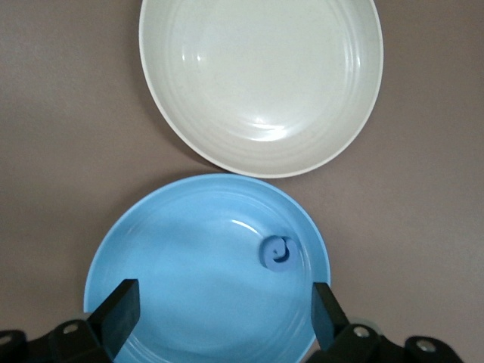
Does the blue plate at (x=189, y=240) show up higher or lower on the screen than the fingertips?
higher
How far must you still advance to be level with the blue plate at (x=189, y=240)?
80 mm
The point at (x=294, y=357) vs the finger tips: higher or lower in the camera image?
lower
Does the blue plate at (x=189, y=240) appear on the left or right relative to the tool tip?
left
